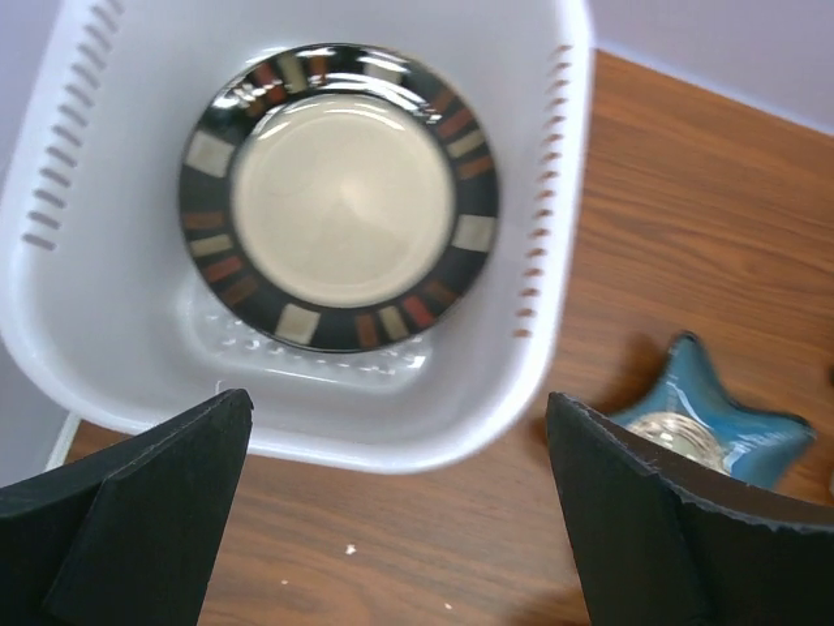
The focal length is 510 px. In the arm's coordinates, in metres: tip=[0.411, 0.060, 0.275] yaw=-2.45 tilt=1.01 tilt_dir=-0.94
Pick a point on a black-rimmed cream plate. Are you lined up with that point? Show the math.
Black-rimmed cream plate: at (340, 181)
Where the gripper would land, going straight down: (377, 400)
Error right in the picture: about -0.030 m
Error up in the picture: about 0.153 m
Picture right, in the arm's axes = (cos(yaw), sin(yaw)) = (cos(-2.45), sin(-2.45)) = (-0.770, -0.638)
Picture up, in the arm's axes = (-sin(yaw), cos(yaw)) = (0.638, -0.770)
Move = error right * picture right + error up * picture up = -0.030 * (-0.770, -0.638) + 0.153 * (0.638, -0.770) = (0.121, -0.099) m
Target = tip + move = (0.411, 0.060) + (0.121, -0.099) = (0.532, -0.039) m
Distance to move = sqrt(0.121^2 + (-0.099)^2) = 0.156 m
Lined up (within 0.02 m)? 0.156 >= 0.02, so no
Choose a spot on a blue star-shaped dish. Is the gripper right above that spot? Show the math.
Blue star-shaped dish: at (691, 416)
Where the gripper would land, going straight down: (377, 400)
Error right in the picture: about 0.262 m
Error up in the picture: about -0.013 m
Picture right, in the arm's axes = (cos(yaw), sin(yaw)) = (cos(-2.45), sin(-2.45)) = (-0.770, -0.638)
Picture up, in the arm's axes = (-sin(yaw), cos(yaw)) = (0.638, -0.770)
Move = error right * picture right + error up * picture up = 0.262 * (-0.770, -0.638) + (-0.013) * (0.638, -0.770) = (-0.210, -0.157) m
Target = tip + move = (0.411, 0.060) + (-0.210, -0.157) = (0.201, -0.097) m
Distance to move = sqrt((-0.210)^2 + (-0.157)^2) = 0.262 m
Lined up (within 0.02 m)? 0.262 >= 0.02, so no
